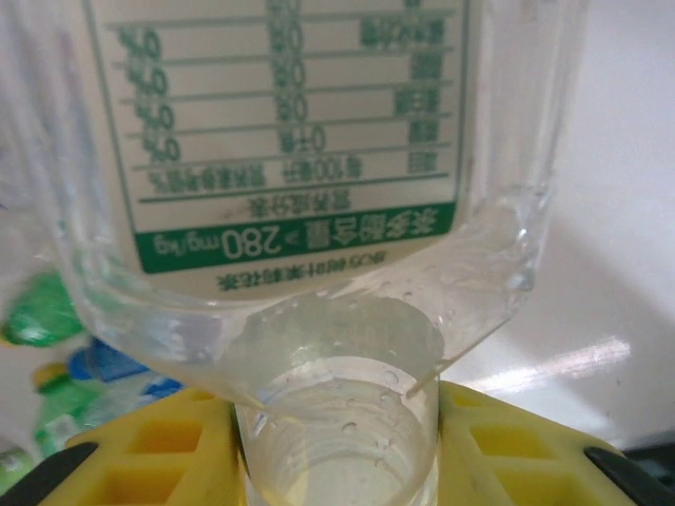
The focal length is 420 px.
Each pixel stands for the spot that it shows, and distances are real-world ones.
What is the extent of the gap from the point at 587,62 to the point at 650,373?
0.192 meters

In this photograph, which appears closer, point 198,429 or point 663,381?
point 198,429

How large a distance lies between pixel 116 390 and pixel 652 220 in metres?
0.460

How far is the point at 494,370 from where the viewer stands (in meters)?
0.280

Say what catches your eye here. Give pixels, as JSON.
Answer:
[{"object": "clear bottle", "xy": [306, 159]}]

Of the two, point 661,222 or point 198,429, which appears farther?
point 661,222

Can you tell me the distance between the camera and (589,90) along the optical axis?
24.8cm

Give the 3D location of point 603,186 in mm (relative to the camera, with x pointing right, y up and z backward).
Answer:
(163, 41, -249)

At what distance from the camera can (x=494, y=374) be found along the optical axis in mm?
281

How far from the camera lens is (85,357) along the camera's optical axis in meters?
0.355

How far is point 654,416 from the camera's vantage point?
25.0 cm

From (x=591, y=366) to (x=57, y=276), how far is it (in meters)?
0.416

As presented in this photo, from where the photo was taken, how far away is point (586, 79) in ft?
0.813

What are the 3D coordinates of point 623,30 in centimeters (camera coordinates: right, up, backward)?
(16.8, 13.0, -23.9)

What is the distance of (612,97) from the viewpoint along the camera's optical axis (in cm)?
24.4

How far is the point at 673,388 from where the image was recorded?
245 millimetres

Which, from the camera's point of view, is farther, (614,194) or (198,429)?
(614,194)

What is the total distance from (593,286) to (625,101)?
111 mm
